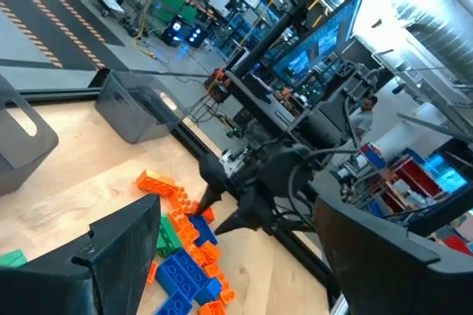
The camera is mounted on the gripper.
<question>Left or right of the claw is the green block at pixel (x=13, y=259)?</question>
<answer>left</answer>
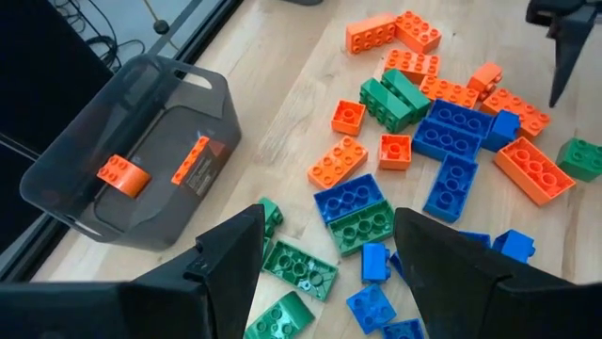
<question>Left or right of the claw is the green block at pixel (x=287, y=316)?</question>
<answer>left</answer>
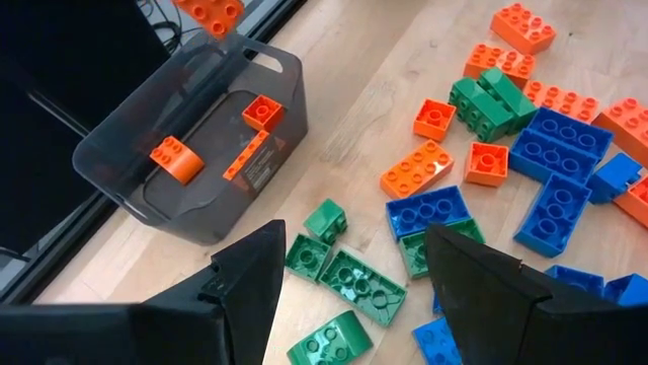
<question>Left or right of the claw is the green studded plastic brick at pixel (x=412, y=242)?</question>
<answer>right</answer>
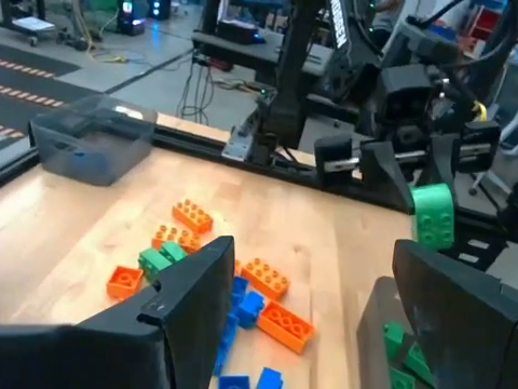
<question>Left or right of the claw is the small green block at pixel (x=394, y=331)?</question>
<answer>right</answer>
